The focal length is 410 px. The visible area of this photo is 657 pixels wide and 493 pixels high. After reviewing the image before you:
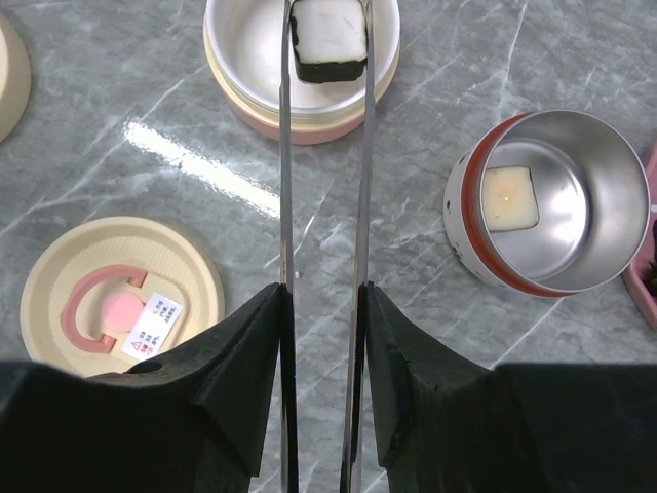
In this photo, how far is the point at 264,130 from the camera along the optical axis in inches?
9.96

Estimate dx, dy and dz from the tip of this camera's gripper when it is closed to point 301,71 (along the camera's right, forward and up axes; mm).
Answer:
(-11, 37, 98)

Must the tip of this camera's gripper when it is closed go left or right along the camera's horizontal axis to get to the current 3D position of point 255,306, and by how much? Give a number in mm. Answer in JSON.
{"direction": "left", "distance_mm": 18}

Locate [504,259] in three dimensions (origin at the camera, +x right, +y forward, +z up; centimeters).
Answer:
(9.6, 22.9, -0.9)

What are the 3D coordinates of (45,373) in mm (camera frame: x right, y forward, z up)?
(-26, 36, -12)

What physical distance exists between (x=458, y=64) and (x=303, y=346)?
23.0 centimetres

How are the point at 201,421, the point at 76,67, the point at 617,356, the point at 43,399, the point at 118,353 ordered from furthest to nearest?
the point at 617,356, the point at 76,67, the point at 118,353, the point at 201,421, the point at 43,399

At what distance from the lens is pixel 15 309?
0.254 metres

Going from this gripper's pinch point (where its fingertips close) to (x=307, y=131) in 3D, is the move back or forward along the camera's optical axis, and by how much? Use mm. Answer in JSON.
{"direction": "forward", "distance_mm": 89}

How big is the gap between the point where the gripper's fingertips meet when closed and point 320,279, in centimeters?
12.6

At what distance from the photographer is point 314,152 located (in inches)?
10.97

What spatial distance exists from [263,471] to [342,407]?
66 millimetres

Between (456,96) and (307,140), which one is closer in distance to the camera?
(307,140)

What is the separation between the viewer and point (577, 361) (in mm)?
292

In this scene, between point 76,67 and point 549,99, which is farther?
point 549,99

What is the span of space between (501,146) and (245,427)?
0.254 metres

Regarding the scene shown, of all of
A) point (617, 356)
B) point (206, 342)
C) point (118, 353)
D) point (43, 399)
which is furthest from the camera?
point (617, 356)

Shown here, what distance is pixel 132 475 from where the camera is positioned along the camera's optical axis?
5.1cm

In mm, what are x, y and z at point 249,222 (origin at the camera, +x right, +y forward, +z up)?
(-58, 272, 15)

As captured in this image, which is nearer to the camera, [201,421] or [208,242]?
[201,421]

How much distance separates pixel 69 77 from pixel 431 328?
0.972 ft

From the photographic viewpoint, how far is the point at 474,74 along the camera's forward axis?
294 millimetres

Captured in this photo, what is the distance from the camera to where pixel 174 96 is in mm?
270

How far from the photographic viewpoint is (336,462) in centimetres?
27.0

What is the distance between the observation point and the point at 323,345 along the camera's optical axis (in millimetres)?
273

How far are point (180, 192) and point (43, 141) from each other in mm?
93

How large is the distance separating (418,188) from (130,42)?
0.719 feet
